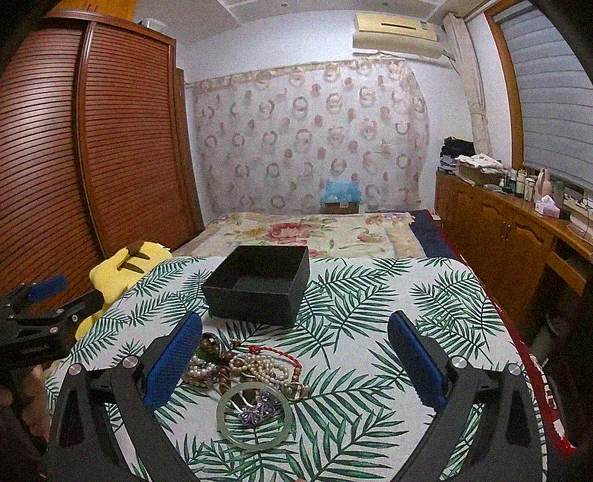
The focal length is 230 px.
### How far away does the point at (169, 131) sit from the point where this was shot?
Roughly 109.7 cm.

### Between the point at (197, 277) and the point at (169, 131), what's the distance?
Roughly 117.8 cm.

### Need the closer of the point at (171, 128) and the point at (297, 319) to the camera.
The point at (297, 319).

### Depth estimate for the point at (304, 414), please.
Roughly 17.7 cm.

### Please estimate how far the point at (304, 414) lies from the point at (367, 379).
Roughly 7.6 cm.

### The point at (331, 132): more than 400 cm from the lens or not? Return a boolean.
False

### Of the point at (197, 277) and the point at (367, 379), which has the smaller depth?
The point at (367, 379).

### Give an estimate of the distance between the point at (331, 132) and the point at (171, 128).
Roughly 140.1 cm.

